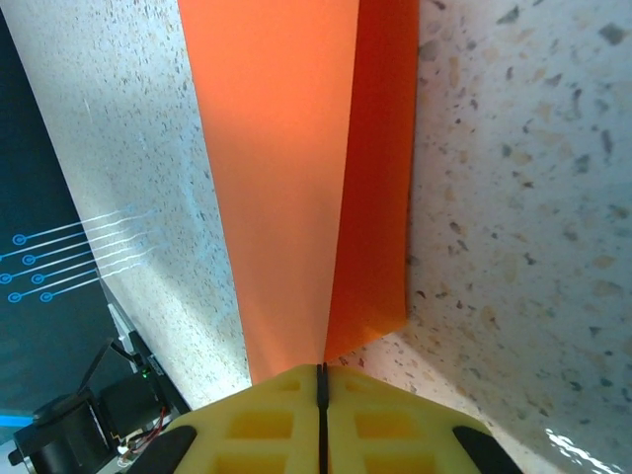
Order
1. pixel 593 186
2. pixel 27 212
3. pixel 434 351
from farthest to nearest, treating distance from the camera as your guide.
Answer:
pixel 27 212
pixel 434 351
pixel 593 186

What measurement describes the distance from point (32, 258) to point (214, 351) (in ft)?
1.827

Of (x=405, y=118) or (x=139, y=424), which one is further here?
(x=139, y=424)

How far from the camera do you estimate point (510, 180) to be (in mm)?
65

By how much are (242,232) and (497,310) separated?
8.9cm

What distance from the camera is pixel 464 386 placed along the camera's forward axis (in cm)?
8.9

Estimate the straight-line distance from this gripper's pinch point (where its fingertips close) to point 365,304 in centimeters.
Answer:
2.2

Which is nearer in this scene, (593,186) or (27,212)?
(593,186)

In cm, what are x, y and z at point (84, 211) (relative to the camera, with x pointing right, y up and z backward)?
(-33.2, 4.2, -54.7)

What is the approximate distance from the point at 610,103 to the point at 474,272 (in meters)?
0.036

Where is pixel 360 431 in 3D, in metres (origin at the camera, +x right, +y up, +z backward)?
(0.008, -0.034, -0.070)

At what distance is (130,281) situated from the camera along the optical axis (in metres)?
0.423

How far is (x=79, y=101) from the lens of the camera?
316 millimetres

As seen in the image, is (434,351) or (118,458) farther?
(118,458)

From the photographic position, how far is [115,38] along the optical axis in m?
0.193

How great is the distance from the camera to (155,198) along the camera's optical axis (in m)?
0.235

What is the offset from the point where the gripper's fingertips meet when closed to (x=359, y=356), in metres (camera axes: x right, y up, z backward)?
(0.012, -0.001, -0.026)

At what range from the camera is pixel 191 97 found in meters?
0.148

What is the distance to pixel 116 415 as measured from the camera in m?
0.433

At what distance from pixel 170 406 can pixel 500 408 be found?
18.37 inches

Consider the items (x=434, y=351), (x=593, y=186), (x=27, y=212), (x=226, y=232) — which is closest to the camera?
(x=593, y=186)

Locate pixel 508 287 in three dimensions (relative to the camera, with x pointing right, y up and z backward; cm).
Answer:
(3.6, -0.9, -7.2)

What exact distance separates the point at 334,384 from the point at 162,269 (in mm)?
238

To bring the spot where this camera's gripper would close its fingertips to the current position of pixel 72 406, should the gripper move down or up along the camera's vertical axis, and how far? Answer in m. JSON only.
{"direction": "down", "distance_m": 0.142}

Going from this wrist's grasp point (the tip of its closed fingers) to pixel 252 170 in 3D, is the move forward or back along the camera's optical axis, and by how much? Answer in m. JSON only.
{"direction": "forward", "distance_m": 0.023}

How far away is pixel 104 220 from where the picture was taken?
42.8 cm

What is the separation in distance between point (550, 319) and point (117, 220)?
381 mm
